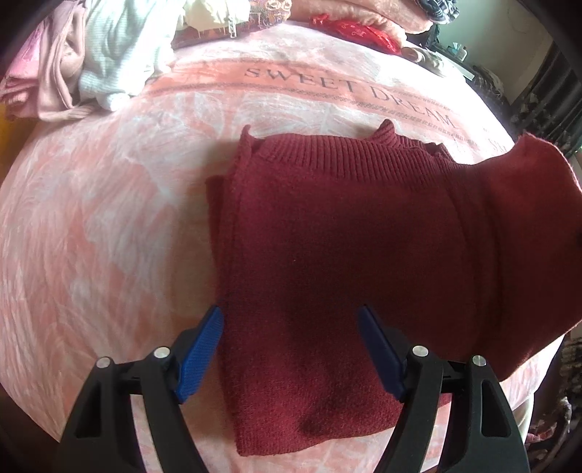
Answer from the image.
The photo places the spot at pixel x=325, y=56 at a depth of 0.339m.
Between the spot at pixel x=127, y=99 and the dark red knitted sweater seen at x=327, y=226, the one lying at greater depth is the spot at pixel x=127, y=99.
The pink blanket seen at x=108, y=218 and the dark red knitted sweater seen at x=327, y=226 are 0.216m apart.
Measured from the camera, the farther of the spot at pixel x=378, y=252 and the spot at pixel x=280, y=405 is the spot at pixel x=378, y=252.
